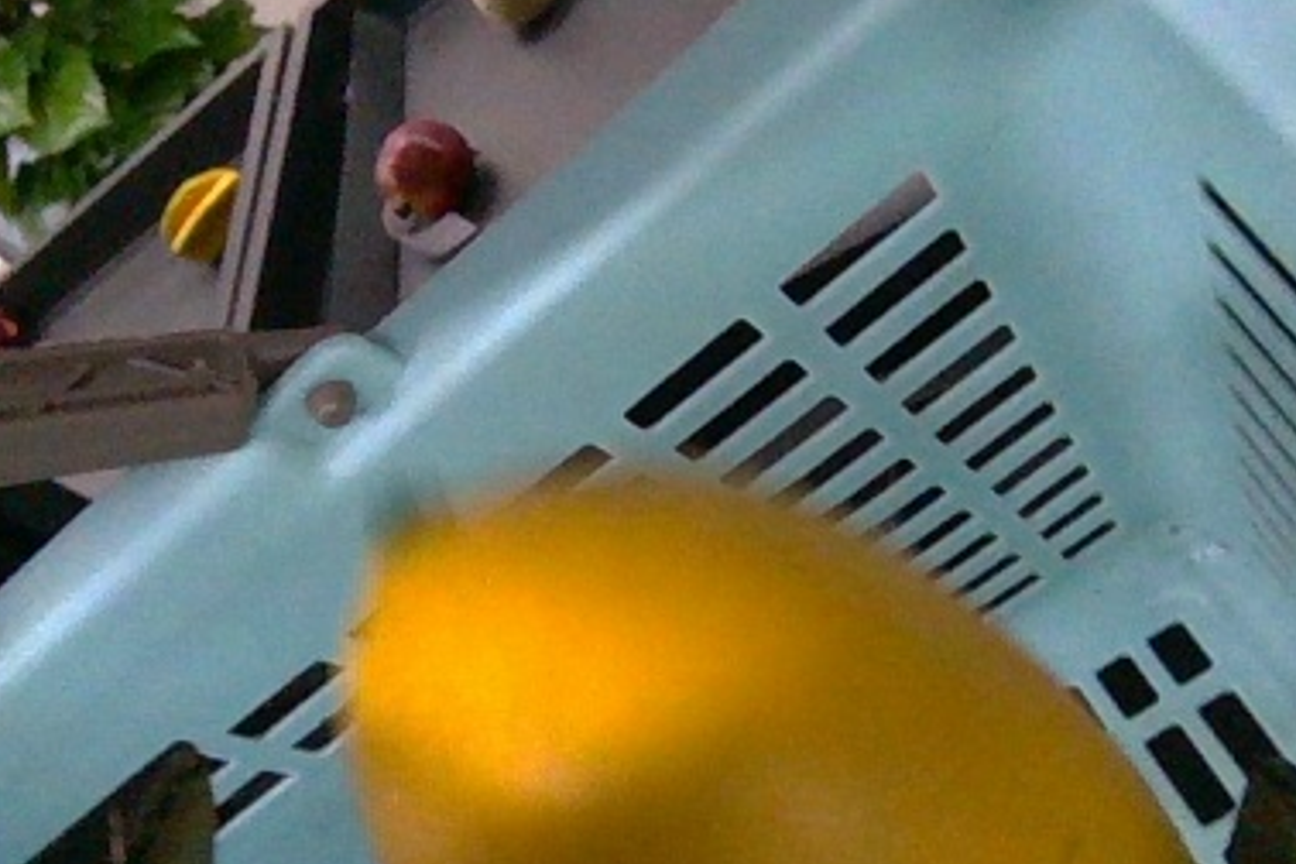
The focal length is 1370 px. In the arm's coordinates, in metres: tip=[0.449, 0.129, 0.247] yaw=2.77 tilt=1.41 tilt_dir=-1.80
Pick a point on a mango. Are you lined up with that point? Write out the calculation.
Mango: pixel (783, 858)
Spot straight below the gripper: (718, 803)
Gap right in the picture ≈ 0.005 m
Gap up in the picture ≈ -0.008 m
Picture right, in the arm's axes = (cos(yaw), sin(yaw)) = (cos(2.77), sin(2.77)) = (-0.932, 0.363)
Picture up, in the arm's axes = (-sin(yaw), cos(yaw)) = (-0.363, -0.932)
Move = gap right × picture right + gap up × picture up = 0.005 × (-0.932, 0.363) + (-0.008) × (-0.363, -0.932) = (-0.002, 0.009) m
New position = tip + move = (0.449, 0.129) + (-0.002, 0.009) = (0.447, 0.138) m
Distance to move = √((-0.002)² + 0.009²) = 0.009 m
Lined up (within 0.02 m)? 0.009 < 0.02, so yes
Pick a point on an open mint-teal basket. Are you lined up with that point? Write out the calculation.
Open mint-teal basket: pixel (1126, 108)
Spot straight below the gripper: (718, 803)
Gap right in the picture ≈ 0.046 m
Gap up in the picture ≈ 0.100 m
Picture right, in the arm's axes = (cos(yaw), sin(yaw)) = (cos(2.77), sin(2.77)) = (-0.932, 0.363)
Picture up, in the arm's axes = (-sin(yaw), cos(yaw)) = (-0.363, -0.932)
Move = gap right × picture right + gap up × picture up = 0.046 × (-0.932, 0.363) + 0.100 × (-0.363, -0.932) = (-0.079, -0.077) m
New position = tip + move = (0.449, 0.129) + (-0.079, -0.077) = (0.370, 0.052) m
Distance to move = √((-0.079)² + (-0.077)²) = 0.110 m
Lined up (within 0.02 m)? 0.110 ≥ 0.02, so no
